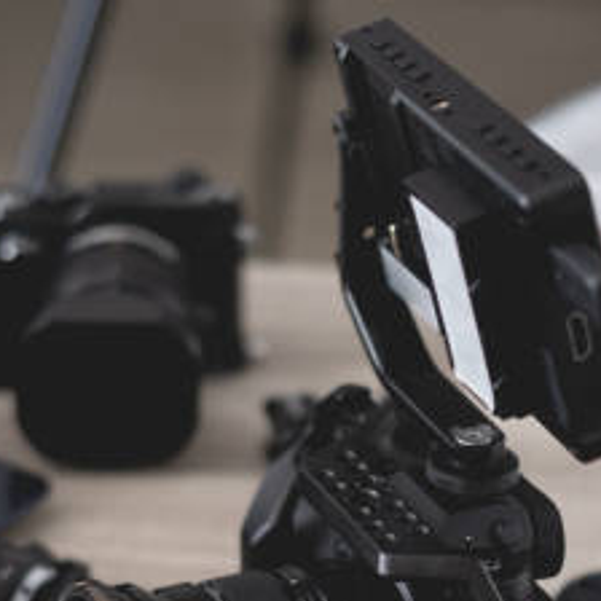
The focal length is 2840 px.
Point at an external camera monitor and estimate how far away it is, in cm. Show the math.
Pixel: (470, 248)
Opposite edges: (352, 33), (583, 457)
Apparent size = sqrt((583 - 352)^2 + (457 - 33)^2) = 483 px
True size ≈ 16.2 cm
Depth = focal length * true size / apparent size = 2840 * 16.2 / 483 = 95.3 cm
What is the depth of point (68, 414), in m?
1.22
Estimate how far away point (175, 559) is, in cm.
116.1
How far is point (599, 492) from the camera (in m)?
1.20
